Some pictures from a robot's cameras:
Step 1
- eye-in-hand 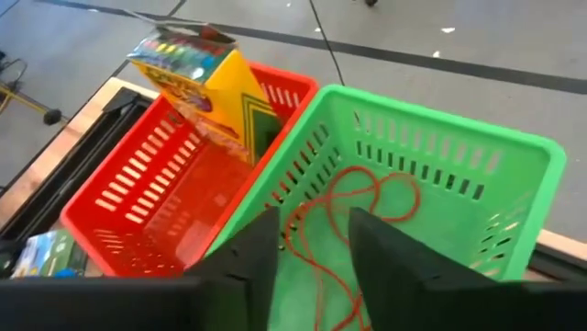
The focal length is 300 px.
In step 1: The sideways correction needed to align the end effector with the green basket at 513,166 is 3.4 inches to the right.
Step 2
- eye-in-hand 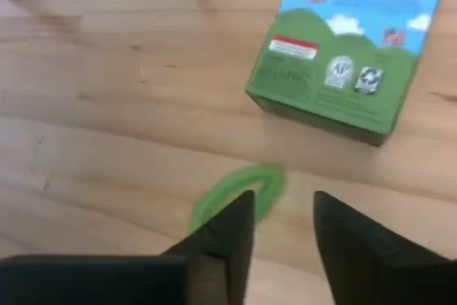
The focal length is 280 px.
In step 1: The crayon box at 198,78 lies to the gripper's left.
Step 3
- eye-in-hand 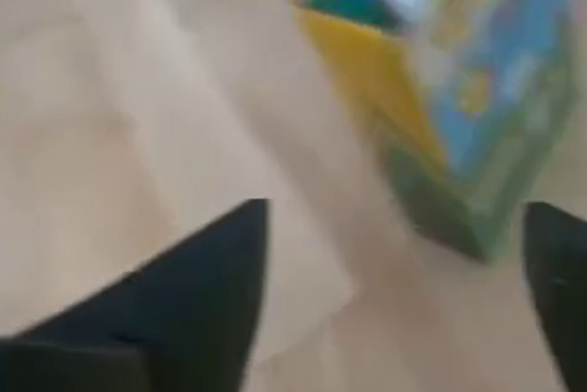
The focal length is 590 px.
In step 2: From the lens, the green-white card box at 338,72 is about 5.0 inches away.
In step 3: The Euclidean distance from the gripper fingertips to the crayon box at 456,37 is 1.6 inches.
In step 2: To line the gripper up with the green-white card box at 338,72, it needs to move 1.0 inches to the right.
